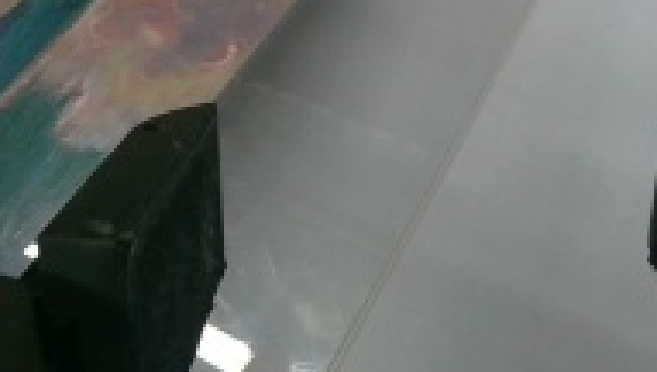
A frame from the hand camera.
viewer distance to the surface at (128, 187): 0.076 m.
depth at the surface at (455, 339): 0.158 m.
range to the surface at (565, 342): 0.153 m.
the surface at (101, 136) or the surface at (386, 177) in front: The surface at (101, 136).
